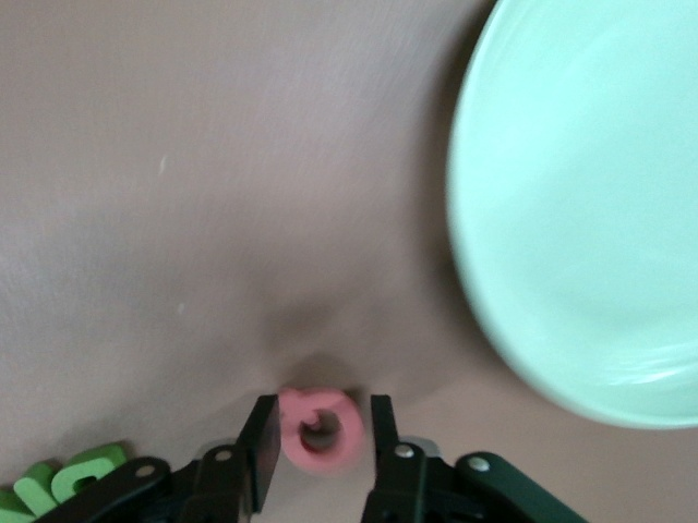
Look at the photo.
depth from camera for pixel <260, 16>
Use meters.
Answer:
Looks like 0.142 m.
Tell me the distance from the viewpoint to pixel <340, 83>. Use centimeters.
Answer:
It's 14.9 cm away.
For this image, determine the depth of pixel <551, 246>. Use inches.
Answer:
That's 6.5 in.
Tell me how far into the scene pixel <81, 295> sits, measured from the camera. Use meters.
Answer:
0.154 m, roughly.
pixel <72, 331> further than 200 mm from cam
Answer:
no
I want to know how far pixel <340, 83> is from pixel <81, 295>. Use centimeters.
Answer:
~12.2 cm
